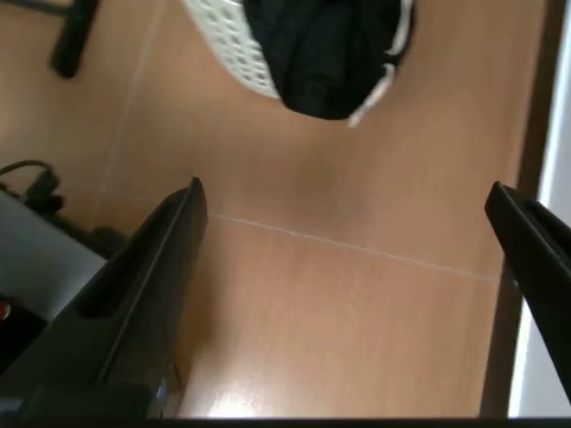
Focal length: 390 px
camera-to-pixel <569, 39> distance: 722 millimeters.
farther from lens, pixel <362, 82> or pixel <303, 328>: Pixel <303, 328>.
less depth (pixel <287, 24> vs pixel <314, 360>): Pixel <287, 24>.
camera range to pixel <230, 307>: 765 millimeters.
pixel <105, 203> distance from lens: 795 millimeters.
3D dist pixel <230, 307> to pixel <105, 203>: 317 millimeters.
